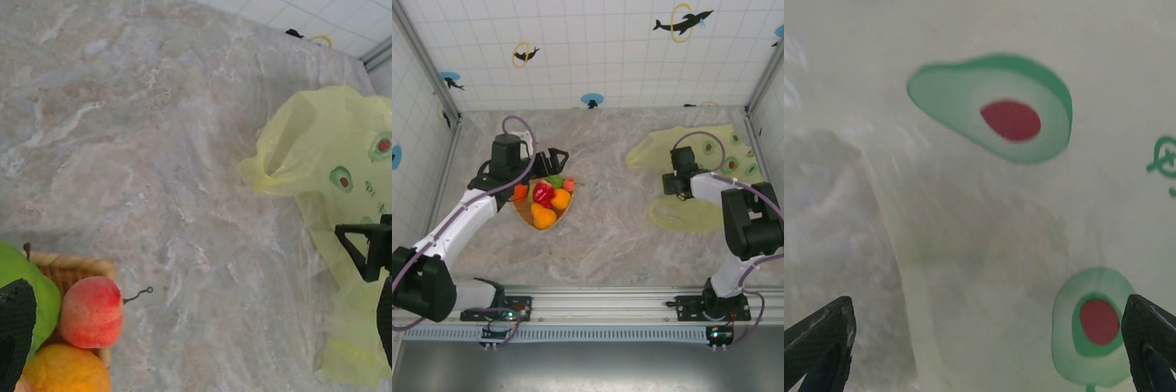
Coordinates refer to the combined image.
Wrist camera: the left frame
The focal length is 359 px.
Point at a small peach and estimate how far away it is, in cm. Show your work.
Position in the image: (90, 311)
Edge pixels: (87, 348), (97, 276)
Size in the image = √((97 − 87)² + (348 − 276)²) = 73 px
Physical size ≈ 4.2 cm
Depth = focal length × physical size ÷ size in the image = 359 × 4.2 ÷ 73 = 20.7 cm
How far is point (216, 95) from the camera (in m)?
0.462
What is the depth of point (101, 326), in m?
0.212
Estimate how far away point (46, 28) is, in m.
0.358
